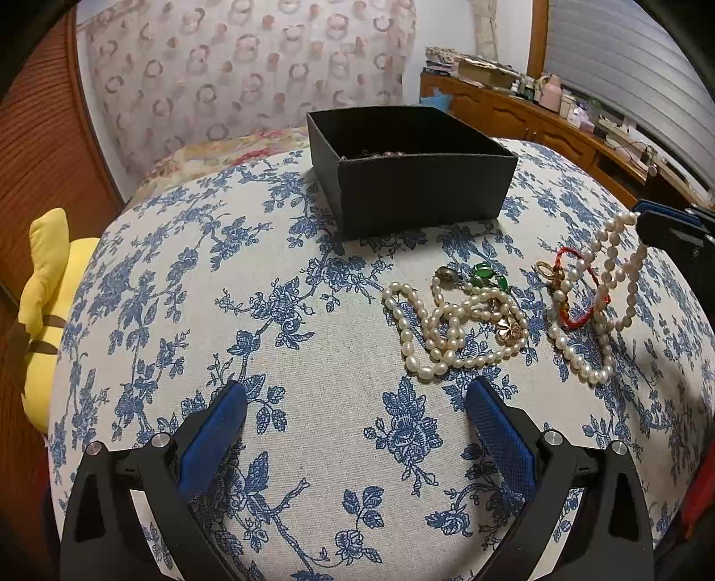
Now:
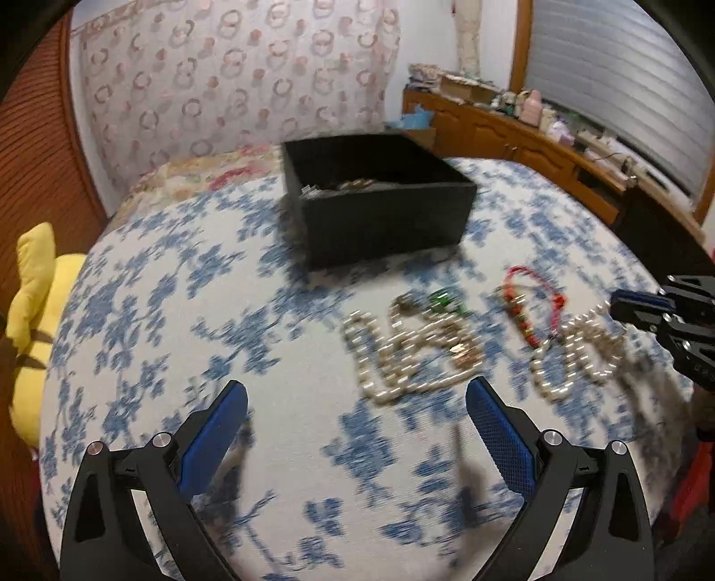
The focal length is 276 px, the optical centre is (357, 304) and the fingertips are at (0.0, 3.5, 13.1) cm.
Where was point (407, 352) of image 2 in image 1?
[451, 326]
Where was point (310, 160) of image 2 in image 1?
[340, 130]
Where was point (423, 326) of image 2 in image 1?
[467, 299]
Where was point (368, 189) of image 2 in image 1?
[405, 156]
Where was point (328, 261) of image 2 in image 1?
[363, 231]
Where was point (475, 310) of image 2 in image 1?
[516, 285]
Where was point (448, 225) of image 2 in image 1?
[486, 198]
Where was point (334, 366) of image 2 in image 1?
[374, 340]
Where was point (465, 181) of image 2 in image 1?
[504, 153]
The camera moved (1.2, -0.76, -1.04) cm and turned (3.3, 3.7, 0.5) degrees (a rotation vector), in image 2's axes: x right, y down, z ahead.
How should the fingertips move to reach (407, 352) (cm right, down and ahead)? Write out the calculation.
Same point in image 1: (451, 326)
Lens distortion: too large to triangulate
Depth ≈ 14.5 cm
Right of the camera = (x − centre x) × depth ÷ focal length = (407 − 357) × 14.5 ÷ 276 = 2.6 cm
Down from the camera = (y − centre y) × depth ÷ focal length = (352 − 304) × 14.5 ÷ 276 = 2.5 cm
Offset = (right, down, depth) − fingertips = (2.6, 2.5, 14.5) − (0.0, 3.5, 13.1) = (2.6, -1.0, 1.4) cm
If I closed now, would that point be between the fingertips? no
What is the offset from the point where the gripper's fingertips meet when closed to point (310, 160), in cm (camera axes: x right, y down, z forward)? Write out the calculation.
Same point in image 1: (340, 130)
Lens distortion: too large to triangulate
Depth ≈ 23.4 cm
Right of the camera ≈ -4.4 cm
Down from the camera ≈ -13.6 cm
Offset = (right, down, depth) − fingertips = (-4.4, -13.6, 23.4) − (0.0, 3.5, 13.1) = (-4.4, -17.1, 10.3) cm
If I closed now, would that point be between the fingertips? no
